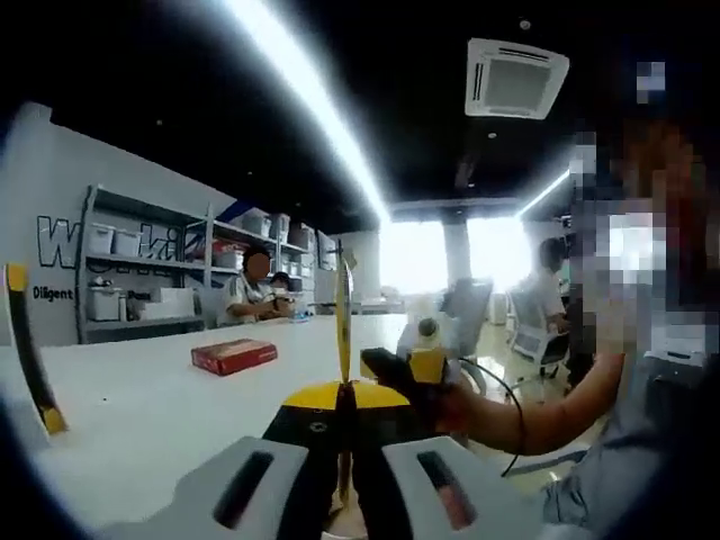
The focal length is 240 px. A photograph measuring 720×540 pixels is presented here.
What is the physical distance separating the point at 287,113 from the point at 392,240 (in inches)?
146.48

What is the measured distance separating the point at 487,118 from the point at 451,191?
7.330ft

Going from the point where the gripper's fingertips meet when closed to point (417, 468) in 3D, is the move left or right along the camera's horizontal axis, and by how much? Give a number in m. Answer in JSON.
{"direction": "right", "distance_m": 0.021}

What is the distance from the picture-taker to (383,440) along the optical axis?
6.6cm

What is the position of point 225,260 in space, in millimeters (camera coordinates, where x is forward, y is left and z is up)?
(2913, 1746, 167)

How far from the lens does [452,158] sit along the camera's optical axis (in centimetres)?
308.1

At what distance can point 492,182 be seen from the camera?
12.092 ft

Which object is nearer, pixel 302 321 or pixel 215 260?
pixel 302 321

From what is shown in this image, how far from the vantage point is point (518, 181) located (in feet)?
11.378

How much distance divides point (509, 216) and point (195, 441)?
6066mm

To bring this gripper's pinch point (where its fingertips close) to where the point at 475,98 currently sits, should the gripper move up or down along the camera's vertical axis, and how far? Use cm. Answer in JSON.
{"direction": "up", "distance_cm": 161.9}

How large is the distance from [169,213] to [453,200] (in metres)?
5.008

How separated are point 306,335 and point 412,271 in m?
4.203

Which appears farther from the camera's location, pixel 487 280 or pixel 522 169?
pixel 522 169

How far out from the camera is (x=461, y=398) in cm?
24.2

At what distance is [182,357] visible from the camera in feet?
2.045

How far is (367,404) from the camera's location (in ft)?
0.293

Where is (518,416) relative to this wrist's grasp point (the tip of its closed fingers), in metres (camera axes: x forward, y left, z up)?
(0.100, -0.227, -0.147)

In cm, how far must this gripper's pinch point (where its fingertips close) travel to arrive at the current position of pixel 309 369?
55.4

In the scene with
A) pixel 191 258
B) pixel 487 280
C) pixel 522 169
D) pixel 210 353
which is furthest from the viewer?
pixel 522 169

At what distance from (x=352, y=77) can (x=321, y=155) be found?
1476 millimetres

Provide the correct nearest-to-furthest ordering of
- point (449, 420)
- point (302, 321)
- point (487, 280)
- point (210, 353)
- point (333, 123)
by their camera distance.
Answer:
point (449, 420) → point (210, 353) → point (487, 280) → point (302, 321) → point (333, 123)

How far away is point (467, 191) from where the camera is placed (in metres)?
4.181

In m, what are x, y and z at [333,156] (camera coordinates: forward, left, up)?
(3.110, 0.293, 1.645)

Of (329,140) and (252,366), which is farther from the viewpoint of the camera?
(329,140)

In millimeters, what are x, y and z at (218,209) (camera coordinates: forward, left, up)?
(3246, 2134, 992)

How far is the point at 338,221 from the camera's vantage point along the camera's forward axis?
5.584 meters
